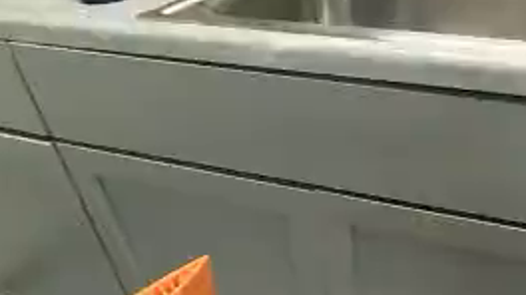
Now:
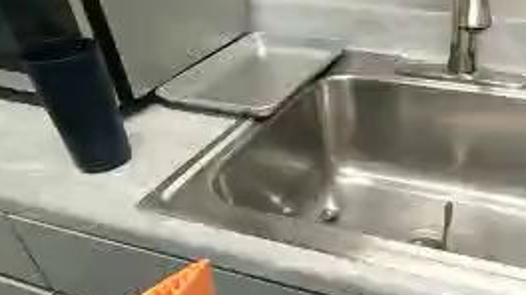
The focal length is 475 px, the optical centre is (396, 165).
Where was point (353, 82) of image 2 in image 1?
out of view
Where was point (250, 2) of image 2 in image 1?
out of view
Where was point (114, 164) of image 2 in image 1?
out of view
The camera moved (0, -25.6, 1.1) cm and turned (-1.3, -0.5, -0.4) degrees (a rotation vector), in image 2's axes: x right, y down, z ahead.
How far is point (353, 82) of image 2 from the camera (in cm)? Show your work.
Match in image 1: out of view, so can't triangulate
Estimated depth ≈ 90.9 cm
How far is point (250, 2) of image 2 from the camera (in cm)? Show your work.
Match in image 1: out of view, so can't triangulate
Estimated depth ≈ 103.6 cm
